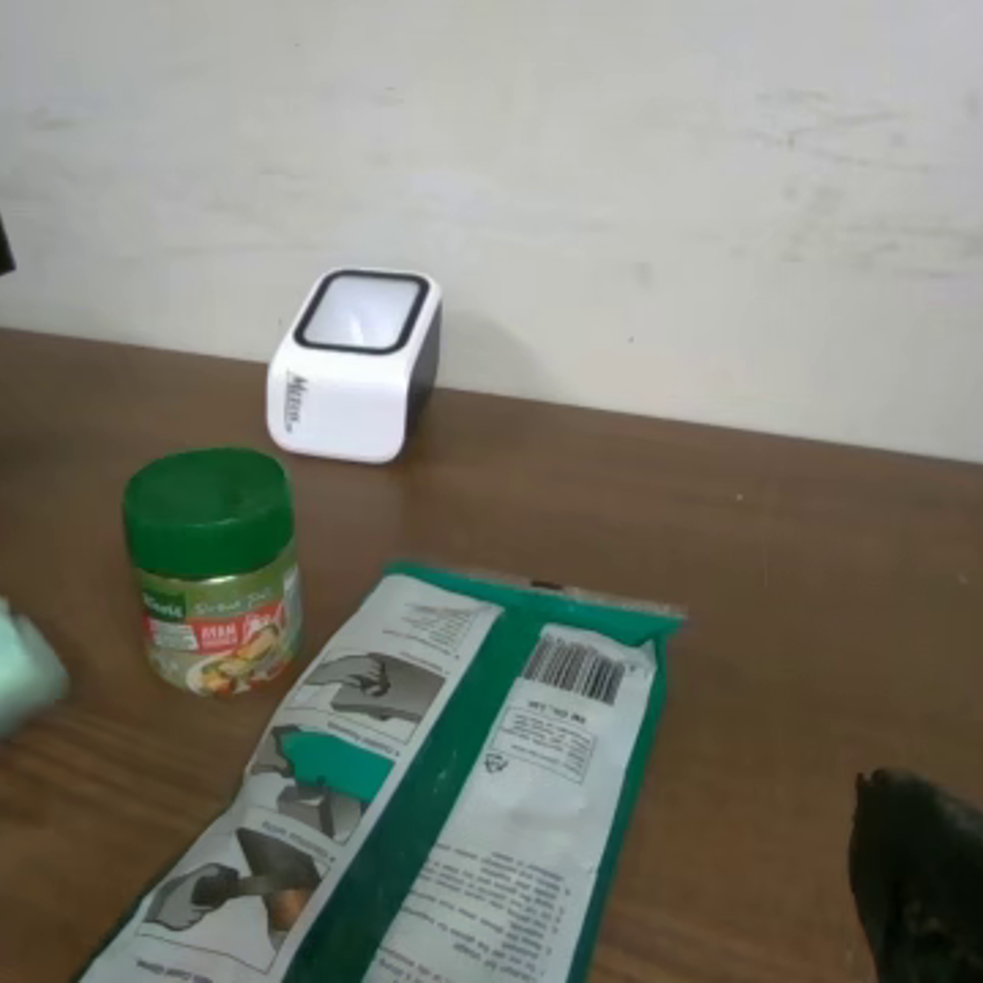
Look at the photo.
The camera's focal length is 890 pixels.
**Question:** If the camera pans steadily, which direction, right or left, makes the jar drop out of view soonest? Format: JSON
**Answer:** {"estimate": "right"}

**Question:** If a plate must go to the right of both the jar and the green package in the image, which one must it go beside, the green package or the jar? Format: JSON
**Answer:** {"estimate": "the green package"}

